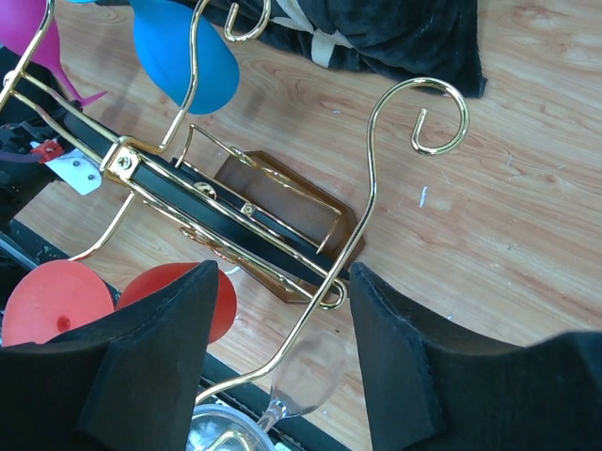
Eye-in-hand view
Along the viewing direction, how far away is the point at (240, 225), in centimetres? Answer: 19.2 cm
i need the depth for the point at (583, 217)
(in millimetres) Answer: 386 mm
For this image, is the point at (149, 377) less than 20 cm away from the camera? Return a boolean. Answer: true
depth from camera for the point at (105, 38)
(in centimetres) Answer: 60.3 cm
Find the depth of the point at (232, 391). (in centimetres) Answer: 45.5 cm
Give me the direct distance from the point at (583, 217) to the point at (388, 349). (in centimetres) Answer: 41.3 cm
